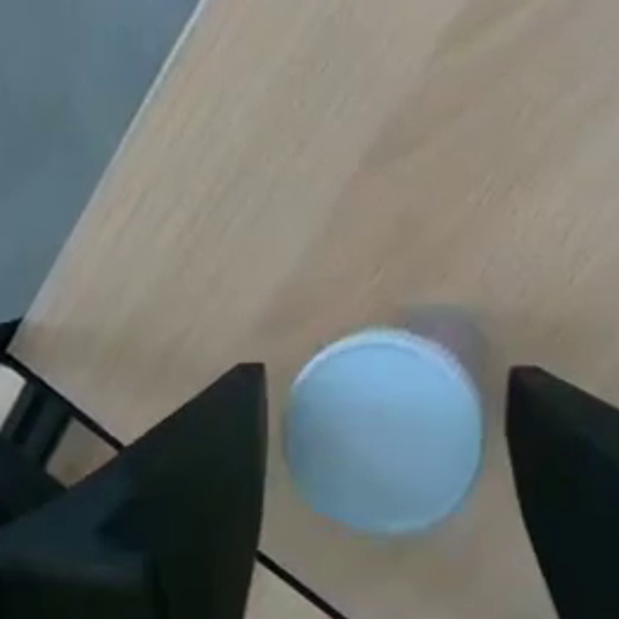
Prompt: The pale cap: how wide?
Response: about 0.025 m

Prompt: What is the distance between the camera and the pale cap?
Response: about 0.096 m

